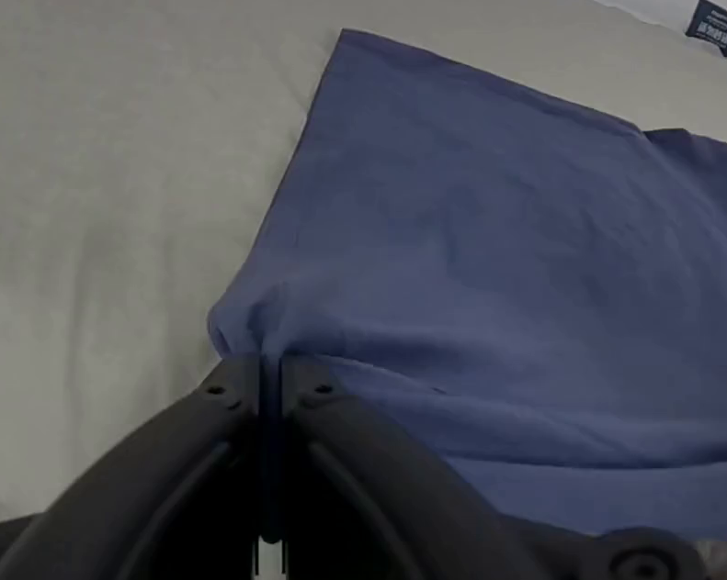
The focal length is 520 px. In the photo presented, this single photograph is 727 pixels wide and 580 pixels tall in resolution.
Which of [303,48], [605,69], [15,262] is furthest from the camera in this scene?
[605,69]

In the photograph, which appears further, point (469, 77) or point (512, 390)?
point (469, 77)

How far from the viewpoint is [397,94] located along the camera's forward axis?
42.7 cm

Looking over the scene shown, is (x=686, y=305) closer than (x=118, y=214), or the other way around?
(x=118, y=214)

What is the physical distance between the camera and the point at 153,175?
300 mm

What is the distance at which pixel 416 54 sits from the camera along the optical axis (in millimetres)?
485

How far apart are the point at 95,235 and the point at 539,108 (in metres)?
0.414

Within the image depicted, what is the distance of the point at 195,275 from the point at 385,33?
387mm

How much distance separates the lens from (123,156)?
0.300 meters

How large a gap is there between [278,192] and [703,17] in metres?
1.434

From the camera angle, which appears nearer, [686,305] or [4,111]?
[4,111]

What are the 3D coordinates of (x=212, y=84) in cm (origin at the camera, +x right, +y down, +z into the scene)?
(-11.7, -15.8, 37.2)

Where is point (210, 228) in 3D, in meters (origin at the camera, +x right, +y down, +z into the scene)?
(-0.087, -0.033, 0.289)

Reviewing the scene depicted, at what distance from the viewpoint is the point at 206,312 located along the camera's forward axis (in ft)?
0.851

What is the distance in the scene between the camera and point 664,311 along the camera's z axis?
34.4cm

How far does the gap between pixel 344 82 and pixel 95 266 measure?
26.8 cm

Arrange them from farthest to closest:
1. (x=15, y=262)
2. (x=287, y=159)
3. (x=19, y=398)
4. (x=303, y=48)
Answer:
(x=303, y=48)
(x=287, y=159)
(x=15, y=262)
(x=19, y=398)

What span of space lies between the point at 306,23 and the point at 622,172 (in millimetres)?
349

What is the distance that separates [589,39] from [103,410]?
0.867m

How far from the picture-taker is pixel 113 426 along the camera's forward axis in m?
0.213

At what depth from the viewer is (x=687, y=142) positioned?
50.1cm

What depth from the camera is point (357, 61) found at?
0.448 metres

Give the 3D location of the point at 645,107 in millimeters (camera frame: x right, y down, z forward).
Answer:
(383, -211, 607)
